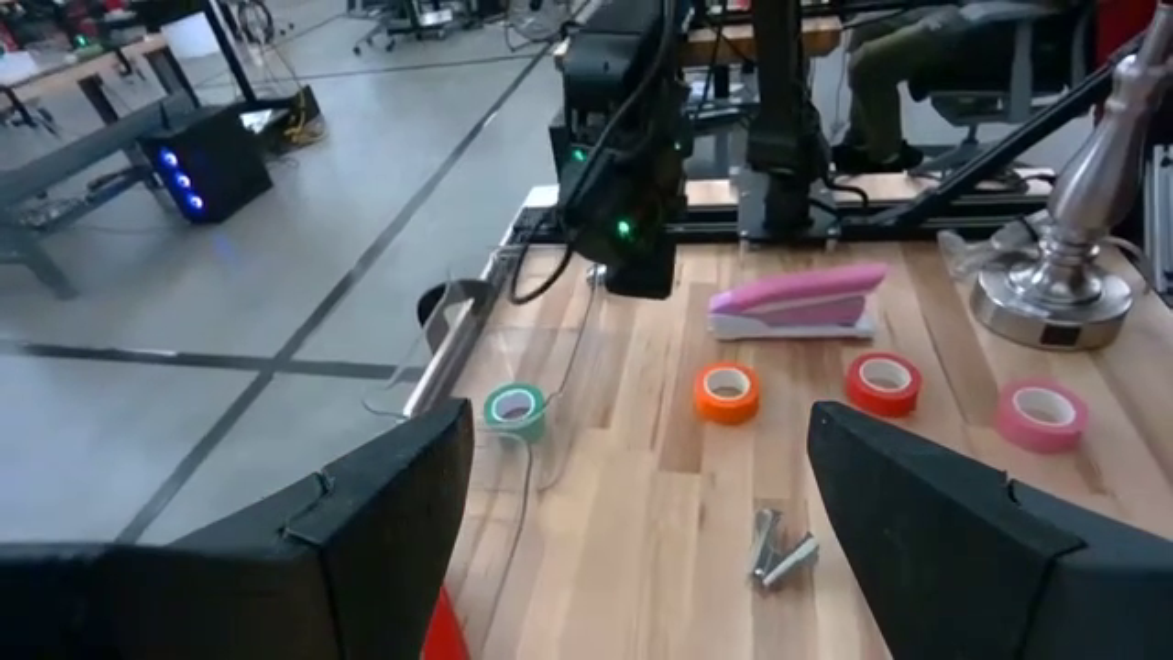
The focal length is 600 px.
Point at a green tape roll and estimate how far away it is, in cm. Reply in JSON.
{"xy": [515, 404], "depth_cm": 59.3}
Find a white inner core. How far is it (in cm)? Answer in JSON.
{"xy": [1045, 406], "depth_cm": 50.0}
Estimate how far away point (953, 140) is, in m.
2.451
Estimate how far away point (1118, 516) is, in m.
0.436
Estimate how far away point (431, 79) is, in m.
5.016
